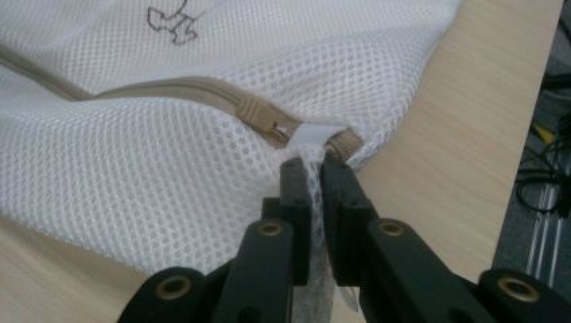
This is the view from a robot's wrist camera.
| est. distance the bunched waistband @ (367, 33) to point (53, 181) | bunched waistband not visible |
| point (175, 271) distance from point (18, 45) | 24.8 cm |
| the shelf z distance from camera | shelf not found |
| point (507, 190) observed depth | 22.2 cm |
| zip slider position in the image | (260, 115) |
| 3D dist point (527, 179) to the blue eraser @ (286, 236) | not in view |
